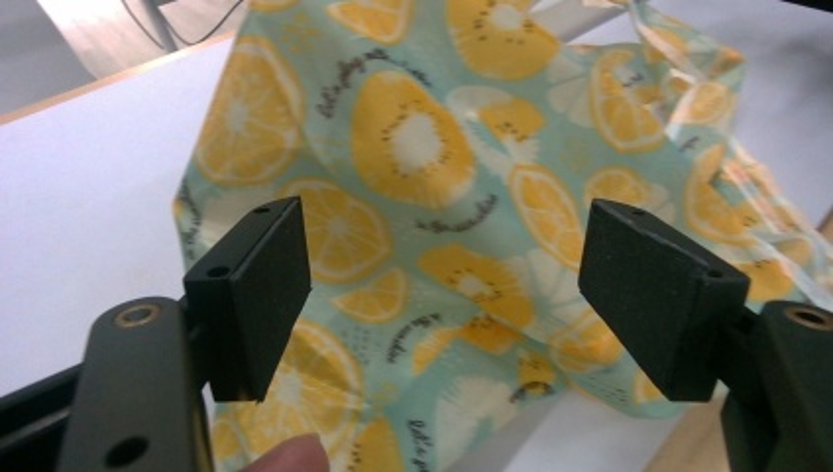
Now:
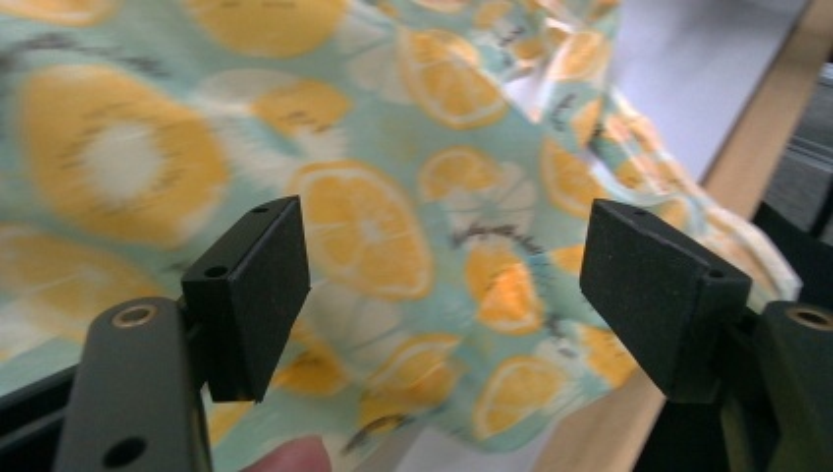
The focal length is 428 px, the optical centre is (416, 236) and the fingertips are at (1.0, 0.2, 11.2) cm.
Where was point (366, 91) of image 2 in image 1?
[558, 113]
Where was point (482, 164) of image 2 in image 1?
[635, 183]
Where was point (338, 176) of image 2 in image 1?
[530, 176]
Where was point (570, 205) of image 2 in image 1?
[703, 228]
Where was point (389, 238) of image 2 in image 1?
[567, 231]
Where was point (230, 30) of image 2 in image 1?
[475, 56]
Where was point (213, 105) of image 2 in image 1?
[457, 109]
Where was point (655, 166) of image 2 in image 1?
[772, 209]
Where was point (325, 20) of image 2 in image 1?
[544, 55]
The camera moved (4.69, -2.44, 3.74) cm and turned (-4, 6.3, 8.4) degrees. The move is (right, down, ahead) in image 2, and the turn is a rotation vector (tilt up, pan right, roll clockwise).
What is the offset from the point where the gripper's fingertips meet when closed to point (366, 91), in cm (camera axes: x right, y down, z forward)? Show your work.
Same point in image 1: (558, 113)
Lens distortion: small
With the camera's turn undone = (558, 113) rotated by (4, -6.3, -8.4) degrees = (489, 68)
Disparity in x = 489 - 366 = 123 px
Pixels from centre = 489 - 416 = 73 px
Depth = (focal length * move right - pixels from centre * move ahead) / disparity = (428 * 4.69 - 73 * 3.74) / 123 = (2007.32 - 273.02) / 123 = 1734.3 / 123 = 14.1 cm
Right of the camera = (x - centre x) * depth / focal length = (366 - 416) * 14.1 / 428 = -1.6 cm
Down from the camera = (y - centre y) * depth / focal length = (91 - 236) * 14.1 / 428 = -4.8 cm
Offset = (right, down, depth) - fingertips = (-1.6, -4.8, 14.1) - (1.0, 0.2, 11.2) = (-2.6, -5.0, 2.9) cm
If I closed now, would that point be between the fingertips? no
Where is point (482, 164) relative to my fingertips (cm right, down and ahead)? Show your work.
Same point in image 1: (635, 183)
Lens distortion: small
With the camera's turn undone = (635, 183) rotated by (4, -6.3, -8.4) degrees = (569, 128)
Disparity in x = 569 - 482 = 87 px
Pixels from centre = 569 - 416 = 153 px
Depth = (focal length * move right - pixels from centre * move ahead) / disparity = (428 * 4.69 - 153 * 3.74) / 87 = (2007.32 - 572.22) / 87 = 1435.1 / 87 = 16.5 cm
Right of the camera = (x - centre x) * depth / focal length = (482 - 416) * 16.5 / 428 = 2.5 cm
Down from the camera = (y - centre y) * depth / focal length = (164 - 236) * 16.5 / 428 = -2.8 cm
Offset = (right, down, depth) - fingertips = (2.5, -2.8, 16.5) - (1.0, 0.2, 11.2) = (1.5, -3.0, 5.3) cm
If I closed now, would that point be between the fingertips? no
